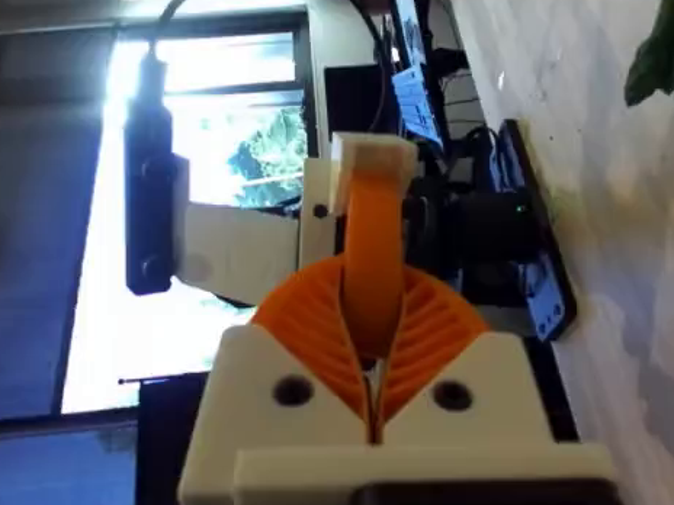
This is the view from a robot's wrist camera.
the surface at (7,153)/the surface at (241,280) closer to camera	the surface at (241,280)
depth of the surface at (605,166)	32 centimeters
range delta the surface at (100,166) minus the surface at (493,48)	158 centimeters
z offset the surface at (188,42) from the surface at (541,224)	190 centimeters
